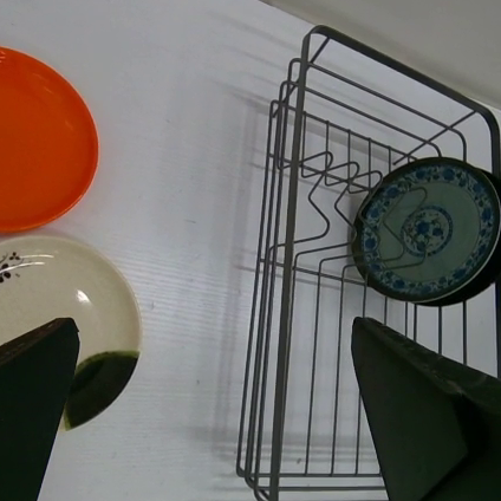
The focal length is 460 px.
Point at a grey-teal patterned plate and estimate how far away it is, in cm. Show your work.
Location: (429, 223)
Edge pixels: (378, 290), (478, 169)
Apparent size = √((478 - 378)² + (290 - 169)²) = 157 px
Actual size ≈ 14.9 cm
Distance = focal length · actual size / apparent size = 460 · 14.9 / 157 = 43.7 cm
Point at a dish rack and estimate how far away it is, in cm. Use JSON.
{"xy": [356, 114], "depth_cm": 55.2}
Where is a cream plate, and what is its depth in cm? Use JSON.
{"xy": [27, 281], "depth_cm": 36.2}
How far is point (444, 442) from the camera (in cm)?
8.6
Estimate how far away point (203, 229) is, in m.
0.440
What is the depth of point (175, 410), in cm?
40.2
